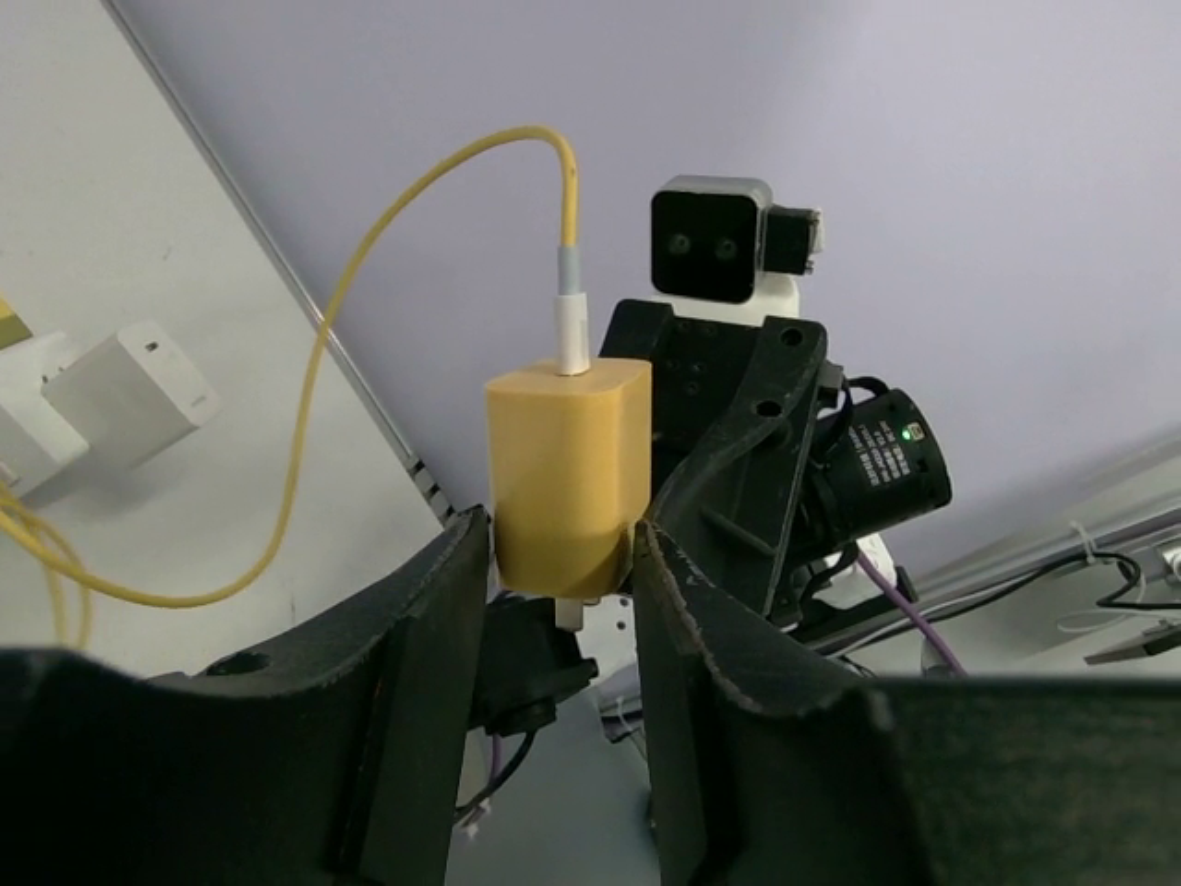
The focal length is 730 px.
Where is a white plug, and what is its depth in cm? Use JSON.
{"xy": [133, 395], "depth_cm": 33.3}
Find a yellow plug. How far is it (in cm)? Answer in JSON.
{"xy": [567, 434], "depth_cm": 13.6}
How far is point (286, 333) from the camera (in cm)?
63.8
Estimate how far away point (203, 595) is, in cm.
44.0
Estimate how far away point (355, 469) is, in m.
0.640
